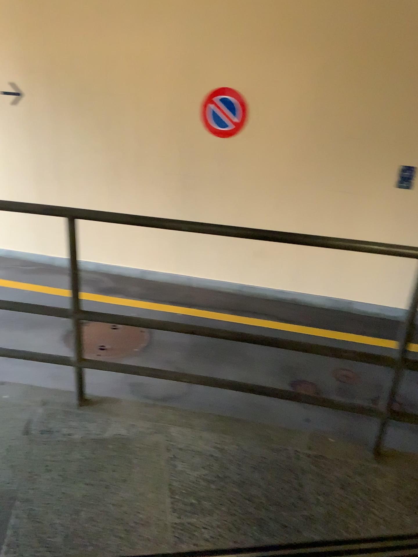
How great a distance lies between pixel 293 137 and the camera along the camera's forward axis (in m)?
4.77

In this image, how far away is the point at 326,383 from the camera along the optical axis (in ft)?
12.7

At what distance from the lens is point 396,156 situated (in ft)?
15.1

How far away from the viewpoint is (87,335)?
4434 mm

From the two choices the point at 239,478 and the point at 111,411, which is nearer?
the point at 239,478

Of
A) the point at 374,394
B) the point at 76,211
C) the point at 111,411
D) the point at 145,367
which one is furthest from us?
the point at 374,394

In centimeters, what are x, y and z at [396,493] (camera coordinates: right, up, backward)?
(73, -86, -179)

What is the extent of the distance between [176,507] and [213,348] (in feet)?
8.91

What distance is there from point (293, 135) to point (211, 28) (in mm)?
1345

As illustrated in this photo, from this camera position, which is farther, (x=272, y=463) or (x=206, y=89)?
(x=206, y=89)

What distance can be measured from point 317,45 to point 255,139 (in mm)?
1057

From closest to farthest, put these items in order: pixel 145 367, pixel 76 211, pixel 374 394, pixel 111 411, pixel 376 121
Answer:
pixel 76 211, pixel 145 367, pixel 111 411, pixel 374 394, pixel 376 121

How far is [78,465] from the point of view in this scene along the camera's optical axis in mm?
1805

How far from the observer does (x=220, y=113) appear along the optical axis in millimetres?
4863

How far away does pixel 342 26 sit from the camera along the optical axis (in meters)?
4.30

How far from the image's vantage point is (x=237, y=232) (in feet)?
5.84

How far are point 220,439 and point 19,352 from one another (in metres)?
0.90

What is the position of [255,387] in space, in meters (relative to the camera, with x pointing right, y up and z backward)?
(0.19, -0.46, -1.86)

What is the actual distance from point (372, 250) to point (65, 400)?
4.99ft

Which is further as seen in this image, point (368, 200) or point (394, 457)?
point (368, 200)

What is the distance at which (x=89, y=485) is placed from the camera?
5.65ft

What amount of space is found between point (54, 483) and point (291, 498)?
891 mm

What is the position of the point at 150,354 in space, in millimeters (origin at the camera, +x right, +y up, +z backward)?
(-552, -783, -4387)
